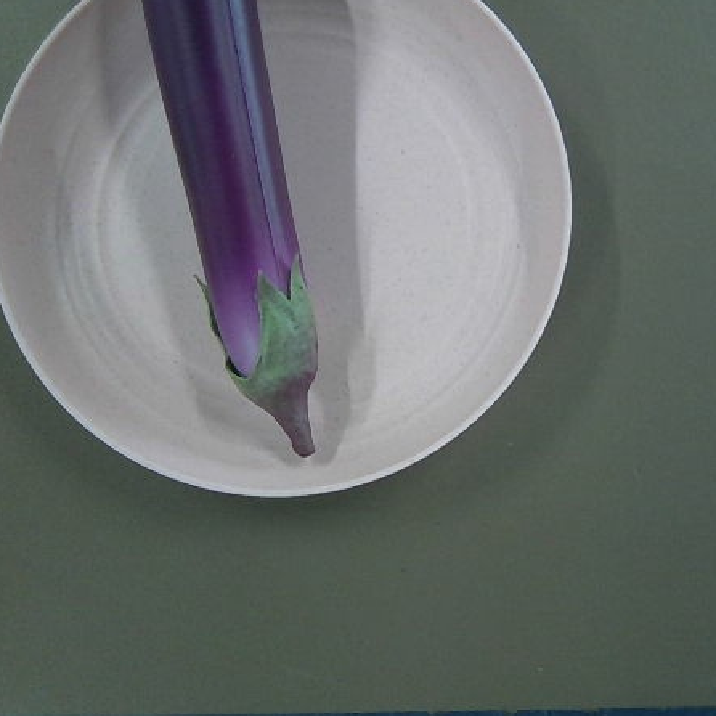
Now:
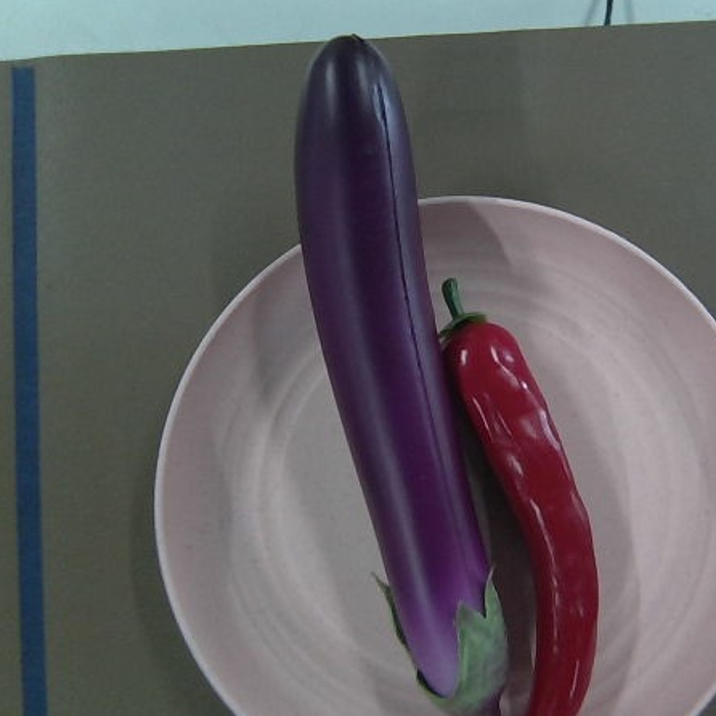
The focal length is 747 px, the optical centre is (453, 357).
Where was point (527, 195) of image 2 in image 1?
out of view
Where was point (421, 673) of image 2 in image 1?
[229, 359]
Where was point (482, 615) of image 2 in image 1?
[286, 296]
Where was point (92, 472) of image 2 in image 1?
out of view
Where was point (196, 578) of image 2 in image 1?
[26, 271]
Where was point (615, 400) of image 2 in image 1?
[442, 143]
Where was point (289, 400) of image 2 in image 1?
[132, 124]
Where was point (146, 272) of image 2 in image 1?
[6, 4]
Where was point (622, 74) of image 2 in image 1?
out of view
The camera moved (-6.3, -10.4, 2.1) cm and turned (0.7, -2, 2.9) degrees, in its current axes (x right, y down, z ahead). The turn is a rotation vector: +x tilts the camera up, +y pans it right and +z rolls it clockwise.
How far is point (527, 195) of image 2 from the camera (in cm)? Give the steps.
In image 1: out of view, so can't triangulate
Estimated depth: about 31.1 cm
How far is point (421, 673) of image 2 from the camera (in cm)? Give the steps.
In image 1: (229, 359)
Lens distortion: small
With the camera's turn undone = (229, 359) rotated by (-0.7, 2, -2.9) degrees = (258, 379)
Parallax in y = 379 - 673 = -294 px
Pixels from centre = 379 - 357 = 22 px
Depth = (focal length * move down - pixels from centre * move ahead) / parallax = (747 * (-10.4) - 22 * 2.1) / (-294) = (-7768.8 - 46.2) / (-294) = -7815 / (-294) = 26.6 cm
